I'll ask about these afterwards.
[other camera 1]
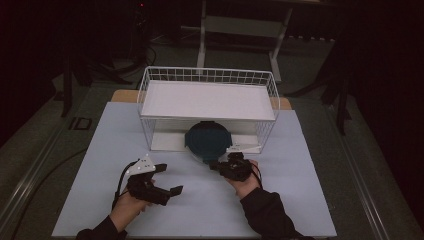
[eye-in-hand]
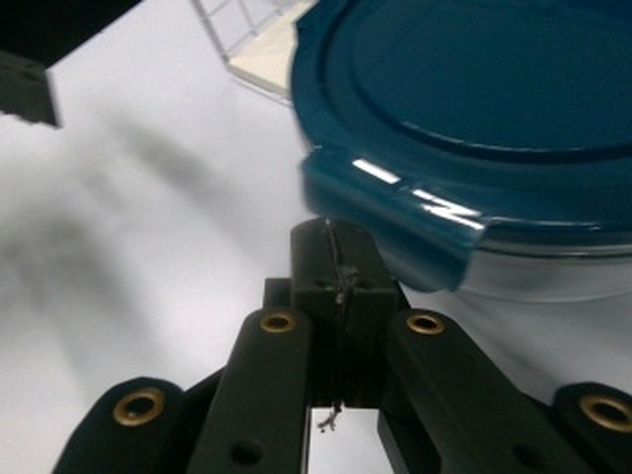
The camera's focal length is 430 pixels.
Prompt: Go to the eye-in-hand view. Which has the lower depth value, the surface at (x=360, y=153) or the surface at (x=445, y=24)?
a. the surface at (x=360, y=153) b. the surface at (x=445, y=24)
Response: a. the surface at (x=360, y=153)

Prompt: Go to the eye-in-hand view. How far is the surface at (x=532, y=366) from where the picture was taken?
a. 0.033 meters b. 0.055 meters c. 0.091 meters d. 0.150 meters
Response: d. 0.150 meters

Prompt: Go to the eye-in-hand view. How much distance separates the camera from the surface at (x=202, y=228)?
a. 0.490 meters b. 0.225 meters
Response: b. 0.225 meters

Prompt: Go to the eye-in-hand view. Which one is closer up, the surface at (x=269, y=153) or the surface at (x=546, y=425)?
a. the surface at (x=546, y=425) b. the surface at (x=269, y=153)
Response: a. the surface at (x=546, y=425)

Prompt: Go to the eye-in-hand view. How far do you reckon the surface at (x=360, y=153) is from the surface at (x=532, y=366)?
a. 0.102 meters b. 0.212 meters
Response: a. 0.102 meters

